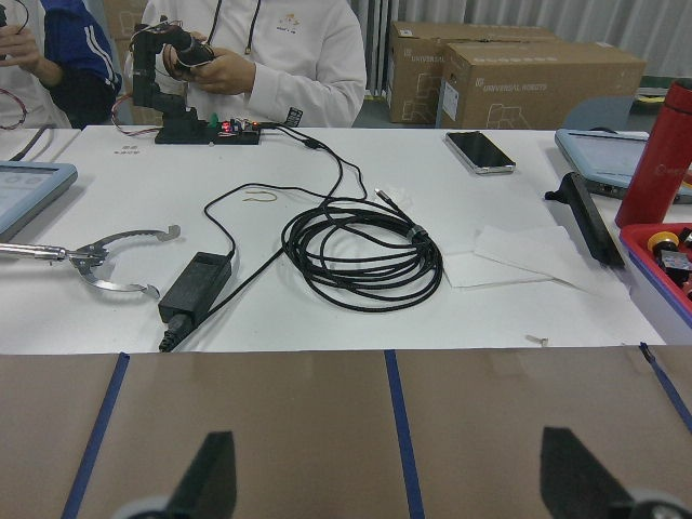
Prompt: What distance separates point x=102, y=93 from the camera (millimeters)? Digits only.
Response: 1286

Prompt: Measure how far point x=180, y=152 and point x=674, y=147 are from each other. (Unit: millimeters) Digits only.
Response: 803

Prompt: Camera-to-point x=674, y=147 range (millimeters)? Digits only.
Response: 682

Prompt: How much distance separates the camera from point x=34, y=363 (millimeters)? Digits only.
Response: 440

Prompt: If I'm looking through this camera, how far away is point x=208, y=501 (millimeters)? Digits only.
Response: 119

Prompt: 1600mm — is point x=249, y=216 closer than that to the camera? (Y/N)
Response: Y

Prompt: depth from camera for point x=513, y=203
(Unit: millimeters) Digits only.
Response: 829

Prompt: How much distance separates the camera from point x=180, y=152 (millimeters)? Digits only.
Response: 941

